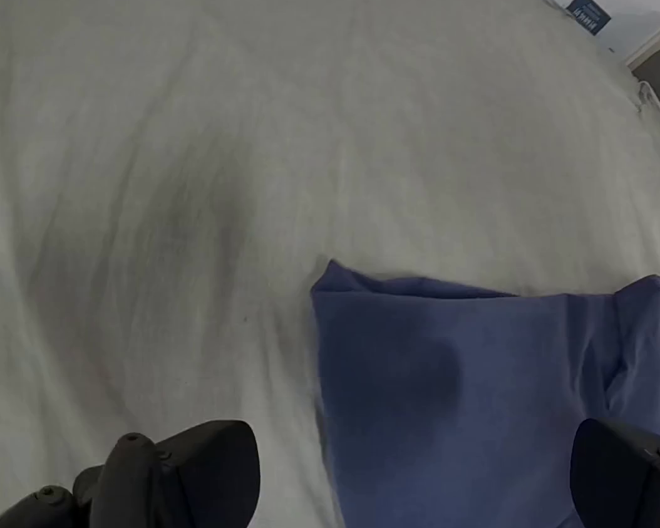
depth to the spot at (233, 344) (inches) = 6.1
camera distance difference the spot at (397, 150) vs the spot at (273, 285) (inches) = 2.4
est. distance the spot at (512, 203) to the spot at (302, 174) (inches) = 6.9
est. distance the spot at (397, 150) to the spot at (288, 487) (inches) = 8.3
